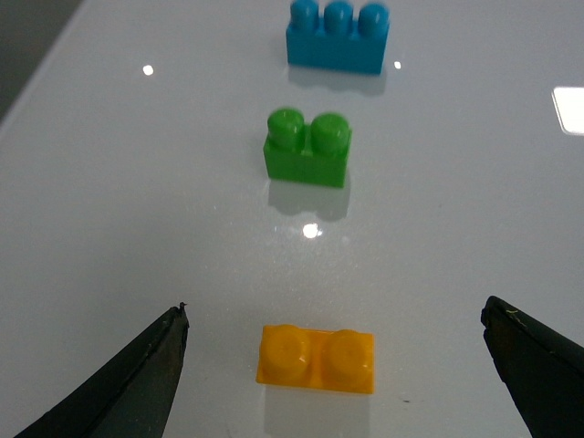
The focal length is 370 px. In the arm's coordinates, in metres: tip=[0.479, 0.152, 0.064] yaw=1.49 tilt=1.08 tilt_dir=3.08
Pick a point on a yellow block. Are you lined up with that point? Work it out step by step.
Yellow block: pixel (317, 360)
Spot straight below the gripper: (312, 369)
Error right in the picture ≈ 0.003 m
Error up in the picture ≈ 0.004 m
Picture right, in the arm's axes = (cos(yaw), sin(yaw)) = (cos(1.49), sin(1.49)) = (0.081, 0.997)
Picture up, in the arm's axes = (-sin(yaw), cos(yaw)) = (-0.997, 0.081)
Move = error right × picture right + error up × picture up = 0.003 × (0.081, 0.997) + 0.004 × (-0.997, 0.081) = (-0.004, 0.003) m
New position = tip + move = (0.479, 0.152) + (-0.004, 0.003) = (0.475, 0.155) m
Distance to move = √((-0.004)² + 0.003²) = 0.005 m
Lined up (within 0.02 m)? 0.005 < 0.02, so yes
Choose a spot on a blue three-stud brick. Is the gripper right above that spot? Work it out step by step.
Blue three-stud brick: pixel (338, 37)
Spot straight below the gripper: (312, 369)
Error right in the picture ≈ 0.030 m
Error up in the picture ≈ 0.290 m
Picture right, in the arm's axes = (cos(yaw), sin(yaw)) = (cos(1.49), sin(1.49)) = (0.081, 0.997)
Picture up, in the arm's axes = (-sin(yaw), cos(yaw)) = (-0.997, 0.081)
Move = error right × picture right + error up × picture up = 0.030 × (0.081, 0.997) + 0.290 × (-0.997, 0.081) = (-0.287, 0.053) m
New position = tip + move = (0.479, 0.152) + (-0.287, 0.053) = (0.192, 0.205) m
Distance to move = √((-0.287)² + 0.053²) = 0.292 m
Lined up (within 0.02 m)? 0.292 ≥ 0.02, so no
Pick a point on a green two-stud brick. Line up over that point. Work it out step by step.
Green two-stud brick: pixel (307, 149)
Spot straight below the gripper: (312, 369)
Error right in the picture ≈ 0.001 m
Error up in the picture ≈ 0.155 m
Picture right, in the arm's axes = (cos(yaw), sin(yaw)) = (cos(1.49), sin(1.49)) = (0.081, 0.997)
Picture up, in the arm's axes = (-sin(yaw), cos(yaw)) = (-0.997, 0.081)
Move = error right × picture right + error up × picture up = 0.001 × (0.081, 0.997) + 0.155 × (-0.997, 0.081) = (-0.154, 0.014) m
New position = tip + move = (0.479, 0.152) + (-0.154, 0.014) = (0.325, 0.166) m
Distance to move = √((-0.154)² + 0.014²) = 0.155 m
Lined up already (within 0.02 m)? 0.155 ≥ 0.02, so no
